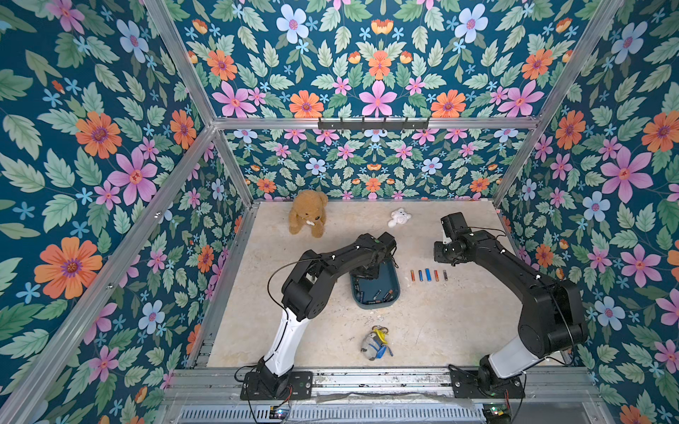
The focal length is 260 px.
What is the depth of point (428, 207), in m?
1.221
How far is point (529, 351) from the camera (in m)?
0.492
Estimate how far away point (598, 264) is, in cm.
75.3
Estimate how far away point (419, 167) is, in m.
1.132
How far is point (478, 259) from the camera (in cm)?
62.2
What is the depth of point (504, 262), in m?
0.555
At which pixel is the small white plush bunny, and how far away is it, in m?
(399, 216), 1.127 m
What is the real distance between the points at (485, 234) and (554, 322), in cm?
25.4
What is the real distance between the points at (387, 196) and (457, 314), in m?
0.603
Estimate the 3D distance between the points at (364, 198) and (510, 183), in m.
0.664
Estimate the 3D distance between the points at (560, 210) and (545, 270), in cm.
22.8
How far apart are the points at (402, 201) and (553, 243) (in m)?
0.614
